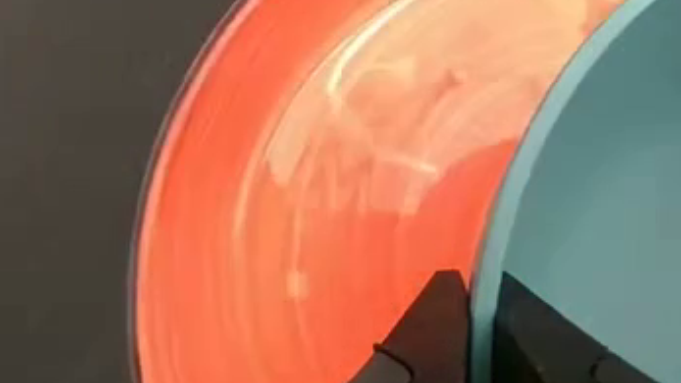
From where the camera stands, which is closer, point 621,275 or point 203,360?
point 621,275

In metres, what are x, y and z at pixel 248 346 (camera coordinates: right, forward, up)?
(-0.025, 0.181, -0.043)

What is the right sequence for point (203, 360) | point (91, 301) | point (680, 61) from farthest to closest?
1. point (91, 301)
2. point (203, 360)
3. point (680, 61)

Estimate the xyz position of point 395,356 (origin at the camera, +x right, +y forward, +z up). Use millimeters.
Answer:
(6, 73, -19)

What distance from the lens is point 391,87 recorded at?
19.8 centimetres

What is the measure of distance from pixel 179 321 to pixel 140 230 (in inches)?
1.19

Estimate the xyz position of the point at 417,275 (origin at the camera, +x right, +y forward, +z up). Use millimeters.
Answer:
(24, 195, -26)

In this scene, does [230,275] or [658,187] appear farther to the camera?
[230,275]

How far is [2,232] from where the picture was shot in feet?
0.687

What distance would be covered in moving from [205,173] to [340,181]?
40mm

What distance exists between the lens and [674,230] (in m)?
0.130

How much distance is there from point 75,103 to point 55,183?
26 mm

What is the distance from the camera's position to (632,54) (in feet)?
0.352

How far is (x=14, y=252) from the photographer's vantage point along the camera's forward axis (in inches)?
8.22

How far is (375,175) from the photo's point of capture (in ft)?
0.645

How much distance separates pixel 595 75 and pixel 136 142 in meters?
0.150

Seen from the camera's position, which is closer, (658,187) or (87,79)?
(658,187)

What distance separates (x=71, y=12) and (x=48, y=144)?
44 millimetres

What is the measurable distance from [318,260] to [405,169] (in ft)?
0.126

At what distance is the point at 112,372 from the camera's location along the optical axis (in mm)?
204

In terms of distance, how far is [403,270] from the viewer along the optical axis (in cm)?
19.5

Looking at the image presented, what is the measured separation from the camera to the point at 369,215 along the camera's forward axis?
0.196m

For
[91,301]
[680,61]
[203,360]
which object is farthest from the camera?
[91,301]
